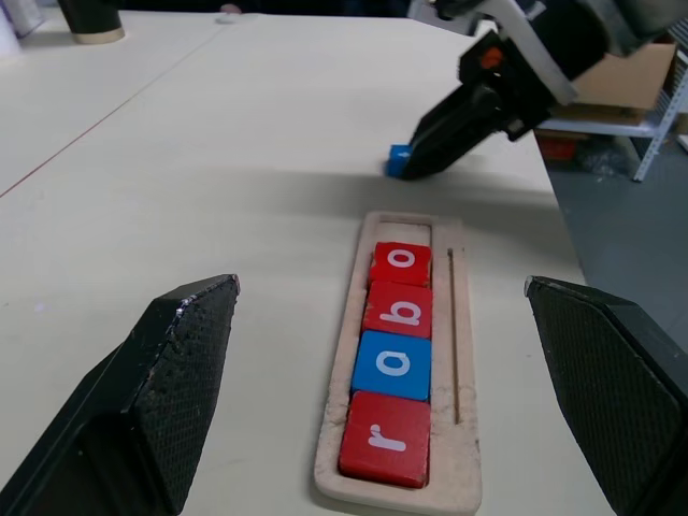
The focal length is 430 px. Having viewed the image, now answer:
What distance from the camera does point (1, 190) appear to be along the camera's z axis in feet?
1.048

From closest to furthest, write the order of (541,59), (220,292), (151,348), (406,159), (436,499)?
(151,348) → (220,292) → (436,499) → (541,59) → (406,159)

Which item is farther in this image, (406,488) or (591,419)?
(406,488)

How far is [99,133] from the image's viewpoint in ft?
1.290

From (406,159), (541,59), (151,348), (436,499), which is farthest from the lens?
(406,159)

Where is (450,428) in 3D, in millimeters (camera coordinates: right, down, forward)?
(45, 71, 179)

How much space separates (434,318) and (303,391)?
0.249ft

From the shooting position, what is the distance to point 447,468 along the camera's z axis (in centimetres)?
16.6

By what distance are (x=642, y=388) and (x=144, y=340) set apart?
0.078 m

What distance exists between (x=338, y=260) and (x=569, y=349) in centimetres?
18.8

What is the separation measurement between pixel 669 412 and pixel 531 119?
9.37 inches

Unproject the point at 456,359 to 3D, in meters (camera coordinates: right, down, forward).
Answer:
(0.053, 0.048, 0.202)

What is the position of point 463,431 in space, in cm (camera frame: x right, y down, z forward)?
(5.0, 7.2, 17.7)

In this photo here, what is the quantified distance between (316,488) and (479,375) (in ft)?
0.294

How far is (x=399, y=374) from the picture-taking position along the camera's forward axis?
7.39 inches

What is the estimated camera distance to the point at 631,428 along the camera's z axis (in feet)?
0.216

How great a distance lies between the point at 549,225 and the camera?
0.284m

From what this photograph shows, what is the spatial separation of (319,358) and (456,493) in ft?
0.282

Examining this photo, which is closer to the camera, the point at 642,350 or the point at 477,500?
the point at 642,350

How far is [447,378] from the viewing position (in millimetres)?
196

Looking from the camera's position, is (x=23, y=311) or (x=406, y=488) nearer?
(x=406, y=488)

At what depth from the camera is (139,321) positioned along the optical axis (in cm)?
7.1

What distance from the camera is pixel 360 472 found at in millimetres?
160
